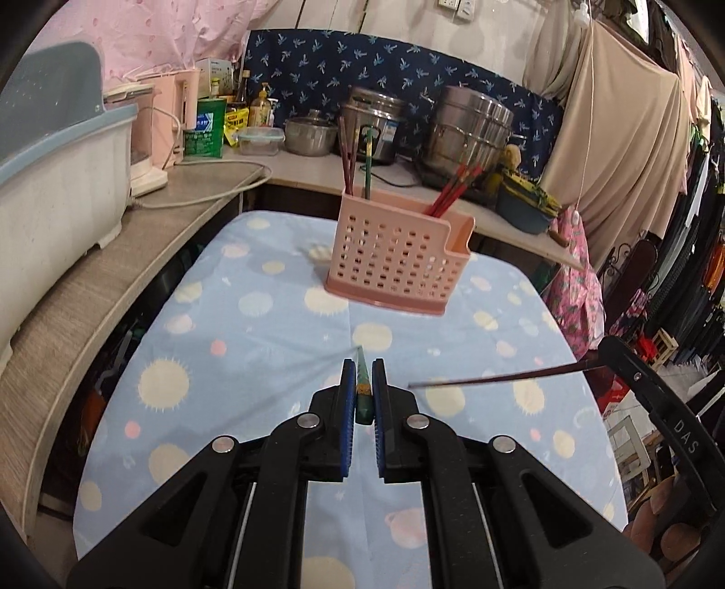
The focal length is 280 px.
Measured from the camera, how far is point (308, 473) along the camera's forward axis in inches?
2.46

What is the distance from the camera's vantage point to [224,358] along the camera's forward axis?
27.4cm

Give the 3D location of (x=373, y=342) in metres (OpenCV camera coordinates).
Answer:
(0.013, 0.060, 0.343)

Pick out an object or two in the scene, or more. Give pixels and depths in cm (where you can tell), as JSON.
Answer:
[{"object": "green chopstick", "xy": [363, 389]}, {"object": "desk", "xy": [272, 344], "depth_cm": 30.7}, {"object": "pink perforated holder", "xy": [394, 258], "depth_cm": 35.5}]

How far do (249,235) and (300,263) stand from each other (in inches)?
4.90

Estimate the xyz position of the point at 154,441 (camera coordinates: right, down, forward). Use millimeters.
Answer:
(-197, 139, 179)

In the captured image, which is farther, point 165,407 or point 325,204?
point 325,204

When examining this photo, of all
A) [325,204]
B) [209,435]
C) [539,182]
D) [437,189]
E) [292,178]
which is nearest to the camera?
[209,435]

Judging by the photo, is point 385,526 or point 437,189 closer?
point 385,526

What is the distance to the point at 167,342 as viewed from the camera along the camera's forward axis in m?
0.26

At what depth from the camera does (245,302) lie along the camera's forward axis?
1.125 ft

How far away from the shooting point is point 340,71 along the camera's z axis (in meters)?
0.88

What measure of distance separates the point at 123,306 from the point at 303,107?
1146 mm

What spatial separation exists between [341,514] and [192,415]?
167 mm

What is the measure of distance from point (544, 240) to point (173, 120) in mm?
1172

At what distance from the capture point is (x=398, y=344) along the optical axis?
0.35 metres

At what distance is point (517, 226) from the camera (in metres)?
0.81

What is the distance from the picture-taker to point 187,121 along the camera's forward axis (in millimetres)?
448
